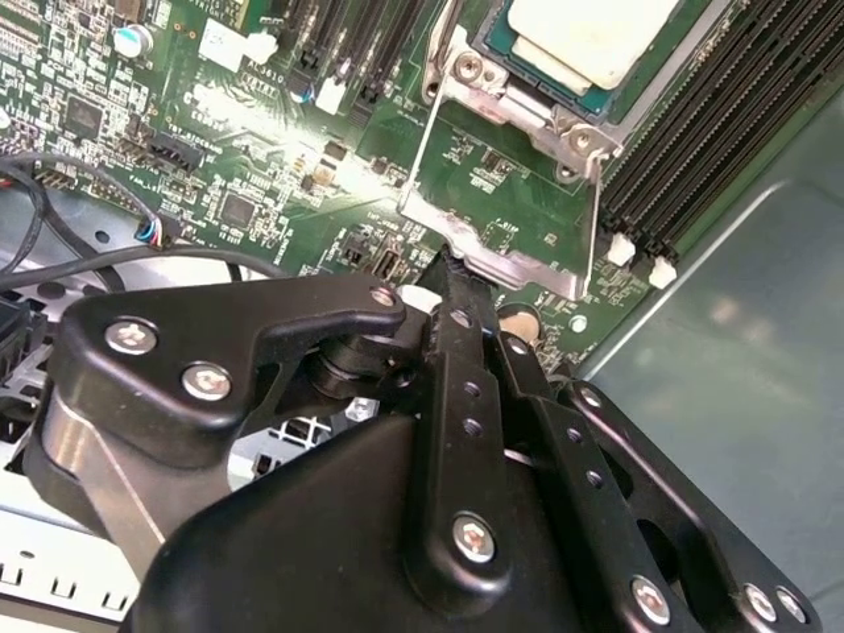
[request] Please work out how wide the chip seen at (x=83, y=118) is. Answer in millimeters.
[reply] Probably around 12 millimeters.
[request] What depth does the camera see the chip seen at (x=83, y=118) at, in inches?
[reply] About 7.1 inches.
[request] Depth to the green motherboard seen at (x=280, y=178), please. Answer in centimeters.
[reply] 19.2 centimeters, roughly.
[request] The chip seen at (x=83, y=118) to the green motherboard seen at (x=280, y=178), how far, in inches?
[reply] Approximately 2.7 inches.
